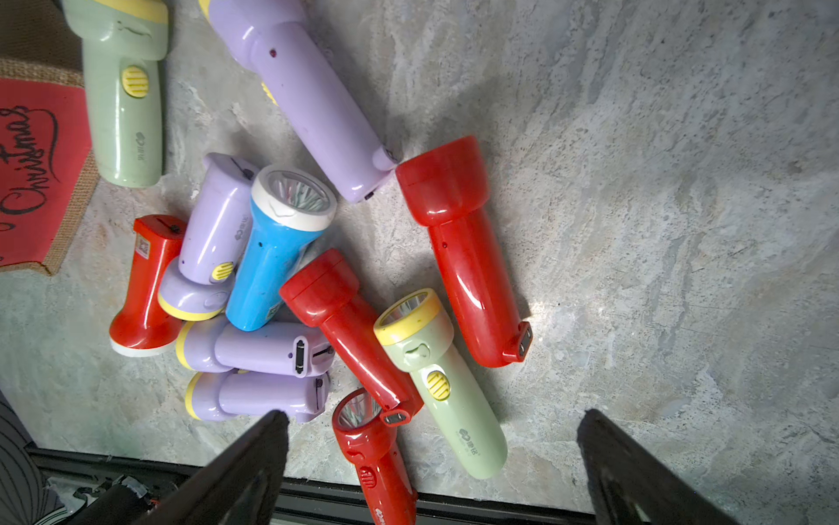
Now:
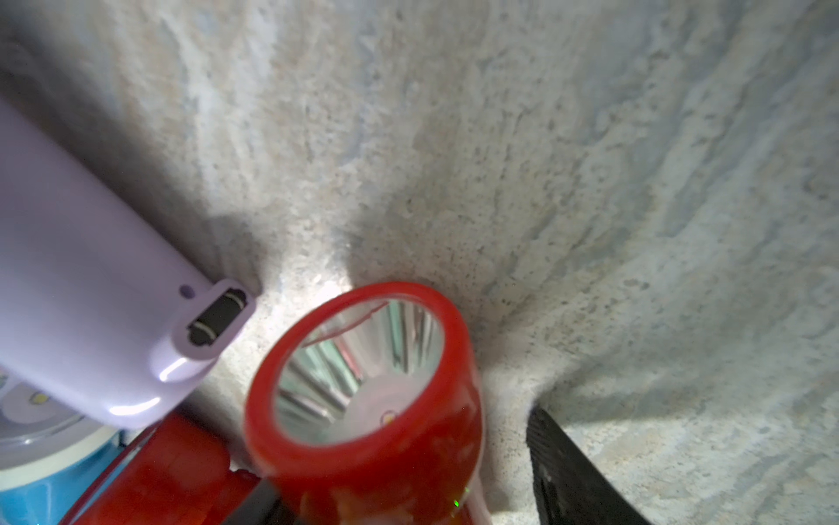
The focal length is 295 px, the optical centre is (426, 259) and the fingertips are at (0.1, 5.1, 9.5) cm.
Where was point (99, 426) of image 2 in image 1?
[330, 211]
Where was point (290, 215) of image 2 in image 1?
[425, 113]
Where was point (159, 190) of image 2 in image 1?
[369, 107]
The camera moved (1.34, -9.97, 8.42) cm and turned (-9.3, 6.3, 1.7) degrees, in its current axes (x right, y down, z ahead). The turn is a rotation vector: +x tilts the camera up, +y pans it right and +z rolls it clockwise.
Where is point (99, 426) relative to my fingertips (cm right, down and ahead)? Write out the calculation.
Match in image 1: (330, 211)
Lens distortion: small
Corrected for the turn = (330, 211) rotated by (9.3, -6.3, -1.7) degrees = (285, 160)
Disparity in y = 160 - 426 = -266 px
Pixels from centre = 160 - 259 = -99 px
Depth = (focal length * move down - pixels from centre * move ahead) / disparity = (295 * (-9.97) - (-99) * 8.42) / (-266) = (-2941.15 - (-833.58)) / (-266) = -2107.57 / (-266) = 7.9 cm
Right of the camera ~ -8.8 cm
Down from the camera ~ 4.2 cm
From the fingertips = (right, down, depth) - fingertips = (-8.8, 4.2, 7.9) - (0.1, 5.1, 9.5) = (-8.9, -0.9, -1.6) cm
Between the fingers? no
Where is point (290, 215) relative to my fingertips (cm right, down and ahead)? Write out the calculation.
Match in image 1: (425, 113)
Lens distortion: small, but non-square pixels can throw off triangulation
Depth by eye ~ 7.8 cm
Right of the camera = (x - centre x) * depth / focal length = (290 - 426) * 7.8 / 295 = -3.6 cm
Down from the camera = (y - centre y) * depth / focal length = (215 - 259) * 7.8 / 295 = -1.2 cm
From the fingertips = (right, down, depth) - fingertips = (-3.6, -1.2, 7.8) - (0.1, 5.1, 9.5) = (-3.7, -6.3, -1.7) cm
Between the fingers? no
